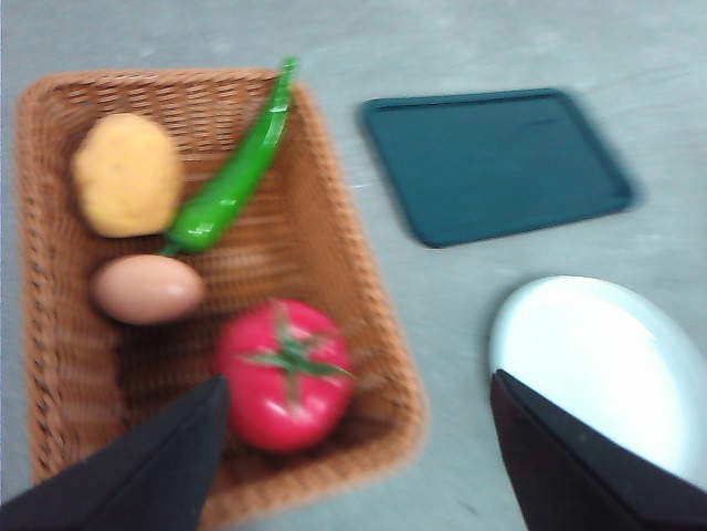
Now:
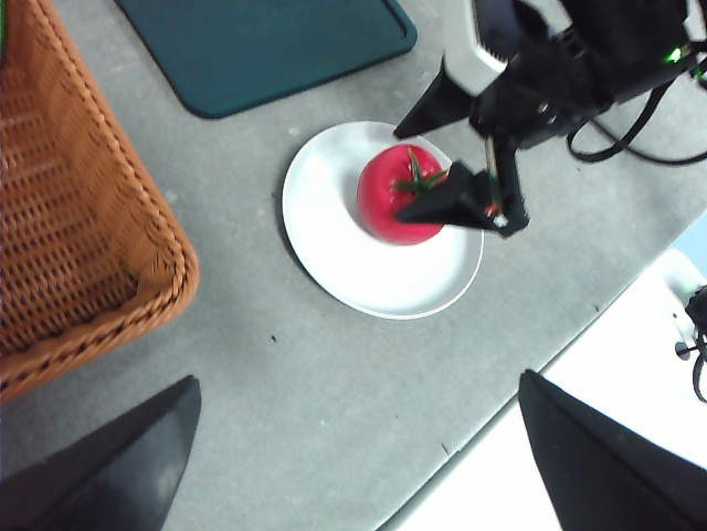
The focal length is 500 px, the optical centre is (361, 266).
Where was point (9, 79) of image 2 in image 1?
[268, 180]
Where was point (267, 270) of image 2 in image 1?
[468, 420]
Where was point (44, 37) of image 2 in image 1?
[319, 153]
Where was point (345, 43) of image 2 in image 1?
[568, 193]
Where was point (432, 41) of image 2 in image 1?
[656, 203]
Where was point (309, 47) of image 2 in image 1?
[533, 191]
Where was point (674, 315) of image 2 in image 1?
out of view
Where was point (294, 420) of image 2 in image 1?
out of view
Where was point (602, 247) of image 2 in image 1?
out of view
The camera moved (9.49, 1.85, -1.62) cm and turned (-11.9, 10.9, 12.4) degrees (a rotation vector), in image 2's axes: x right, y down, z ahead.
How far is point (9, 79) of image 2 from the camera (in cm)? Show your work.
In image 1: (268, 180)
Lens distortion: small
With the camera's turn undone = (268, 180) rotated by (11.9, -10.9, -12.4) degrees = (126, 95)
Parallax in x = 126 − 9 = 117 px
Pixels from centre = 126 − 361 = -235 px
Depth = (focal length × move right − pixels from centre × move ahead) ÷ parallax = (500 × 9.49 − (-235) × (-1.62)) ÷ 117 = (4745 − 380.7) ÷ 117 = 4364.3 ÷ 117 = 37.3 cm
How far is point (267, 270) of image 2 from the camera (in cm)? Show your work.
In image 1: (468, 420)
Lens distortion: small
With the camera's turn undone = (468, 420) rotated by (11.9, -10.9, -12.4) degrees = (387, 295)
Parallax in x = 387 − 267 = 120 px
Pixels from centre = 387 − 361 = 26 px
Depth = (focal length × move right − pixels from centre × move ahead) ÷ parallax = (500 × 9.49 − 26 × (-1.62)) ÷ 120 = (4745 − (-42.12)) ÷ 120 = 4787.12 ÷ 120 = 39.9 cm
